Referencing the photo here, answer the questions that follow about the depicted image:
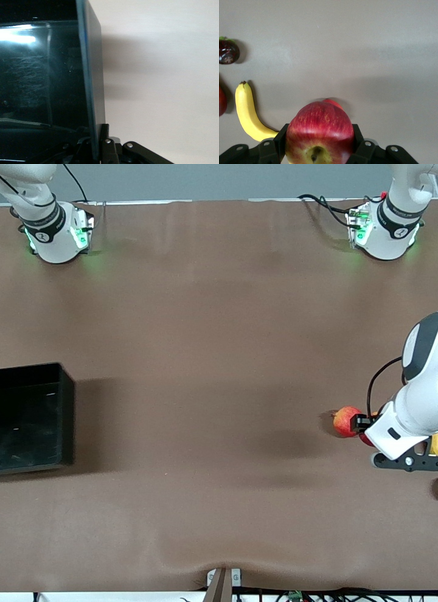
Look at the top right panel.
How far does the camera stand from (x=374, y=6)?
31.5cm

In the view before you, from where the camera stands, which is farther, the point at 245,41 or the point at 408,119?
the point at 408,119

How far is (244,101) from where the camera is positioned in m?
0.345

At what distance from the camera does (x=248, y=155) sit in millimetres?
103

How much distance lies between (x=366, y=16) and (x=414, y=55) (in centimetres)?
15.6

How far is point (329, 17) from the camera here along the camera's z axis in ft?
1.060

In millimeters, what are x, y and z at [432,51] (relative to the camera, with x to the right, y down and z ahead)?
(261, -81, 333)

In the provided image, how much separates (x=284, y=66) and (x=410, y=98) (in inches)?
13.94

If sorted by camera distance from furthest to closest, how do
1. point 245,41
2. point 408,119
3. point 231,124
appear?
point 231,124, point 408,119, point 245,41

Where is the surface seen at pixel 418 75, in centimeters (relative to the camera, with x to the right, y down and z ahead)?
(23.4, -2.1, 34.7)

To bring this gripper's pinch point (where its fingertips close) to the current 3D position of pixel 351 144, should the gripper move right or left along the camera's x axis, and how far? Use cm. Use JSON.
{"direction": "right", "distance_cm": 3.1}

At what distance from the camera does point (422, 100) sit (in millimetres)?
361

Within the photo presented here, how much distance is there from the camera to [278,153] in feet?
0.385

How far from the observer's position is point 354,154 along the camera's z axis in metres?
0.090

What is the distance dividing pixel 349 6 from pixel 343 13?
0.021m

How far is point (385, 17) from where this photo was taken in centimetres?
31.9

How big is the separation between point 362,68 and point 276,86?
24.0 cm

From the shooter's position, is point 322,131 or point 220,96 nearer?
point 322,131

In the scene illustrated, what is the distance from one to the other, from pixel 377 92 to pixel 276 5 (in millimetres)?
337

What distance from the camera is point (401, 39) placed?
1.081 feet

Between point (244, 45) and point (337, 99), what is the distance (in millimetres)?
287

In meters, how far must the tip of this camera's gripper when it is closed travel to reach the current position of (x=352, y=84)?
0.215

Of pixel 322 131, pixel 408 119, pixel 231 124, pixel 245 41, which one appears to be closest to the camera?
pixel 322 131

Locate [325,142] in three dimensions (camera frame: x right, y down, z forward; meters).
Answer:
(-0.004, 0.051, 0.113)

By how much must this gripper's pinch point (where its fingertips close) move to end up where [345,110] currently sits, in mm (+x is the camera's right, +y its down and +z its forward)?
(56, 14, 211)

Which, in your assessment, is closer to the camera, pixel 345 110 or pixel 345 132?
pixel 345 132

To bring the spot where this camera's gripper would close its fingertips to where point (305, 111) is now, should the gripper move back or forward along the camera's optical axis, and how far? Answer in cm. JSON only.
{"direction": "back", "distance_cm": 3.5}
